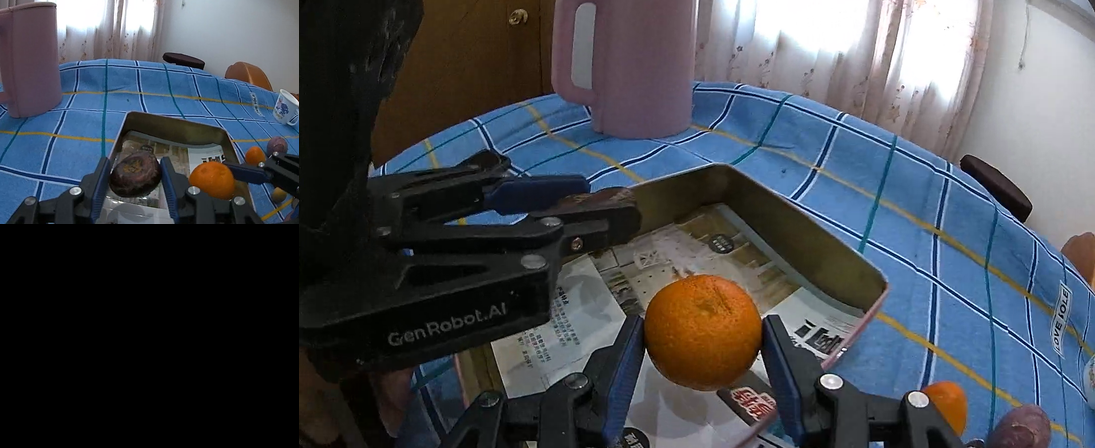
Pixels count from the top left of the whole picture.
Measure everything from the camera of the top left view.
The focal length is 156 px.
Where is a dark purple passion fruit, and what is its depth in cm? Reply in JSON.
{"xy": [135, 176], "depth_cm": 10.0}
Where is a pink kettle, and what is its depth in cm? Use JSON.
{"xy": [21, 57], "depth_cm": 19.6}
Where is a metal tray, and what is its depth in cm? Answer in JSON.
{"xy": [172, 125], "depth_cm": 21.7}
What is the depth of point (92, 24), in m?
1.04
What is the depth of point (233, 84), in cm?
40.2
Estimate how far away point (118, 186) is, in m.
0.10
